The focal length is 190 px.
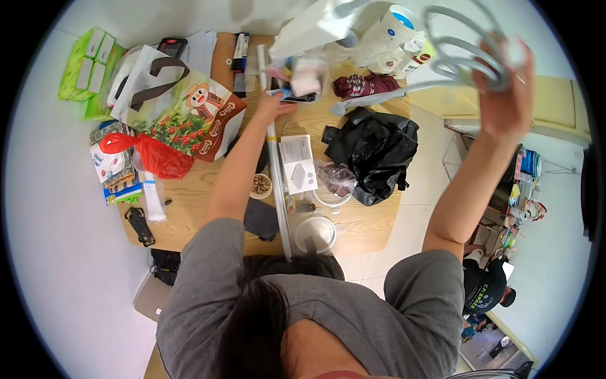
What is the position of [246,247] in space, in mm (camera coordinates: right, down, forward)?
(-186, 183, 638)

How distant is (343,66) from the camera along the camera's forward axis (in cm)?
54.3

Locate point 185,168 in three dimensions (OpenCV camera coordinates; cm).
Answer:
(-37.3, -8.6, 54.7)

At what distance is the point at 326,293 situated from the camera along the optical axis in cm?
26.4

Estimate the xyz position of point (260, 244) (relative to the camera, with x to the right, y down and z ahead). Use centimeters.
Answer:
(-13.8, 17.2, 65.5)

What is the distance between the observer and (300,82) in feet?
1.426

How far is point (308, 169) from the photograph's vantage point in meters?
0.563

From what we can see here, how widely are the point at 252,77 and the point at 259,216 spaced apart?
46.5cm

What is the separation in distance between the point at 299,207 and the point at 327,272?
227 mm

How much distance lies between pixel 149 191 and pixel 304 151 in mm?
573

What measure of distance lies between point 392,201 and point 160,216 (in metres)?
0.878

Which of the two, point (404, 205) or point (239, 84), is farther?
point (404, 205)

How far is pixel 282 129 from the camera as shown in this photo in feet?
1.871

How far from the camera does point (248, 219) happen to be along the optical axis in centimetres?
65.9

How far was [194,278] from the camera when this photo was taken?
0.196m

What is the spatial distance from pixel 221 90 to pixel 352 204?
53.9 centimetres

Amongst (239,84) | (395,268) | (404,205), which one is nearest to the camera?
(395,268)

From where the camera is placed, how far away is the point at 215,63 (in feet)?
1.487

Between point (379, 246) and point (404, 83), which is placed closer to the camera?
point (404, 83)

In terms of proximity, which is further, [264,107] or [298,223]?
[298,223]

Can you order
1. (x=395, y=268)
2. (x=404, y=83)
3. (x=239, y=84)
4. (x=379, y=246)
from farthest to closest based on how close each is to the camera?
(x=379, y=246)
(x=404, y=83)
(x=239, y=84)
(x=395, y=268)

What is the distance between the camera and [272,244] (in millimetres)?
666

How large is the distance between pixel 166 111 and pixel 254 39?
14.43 inches
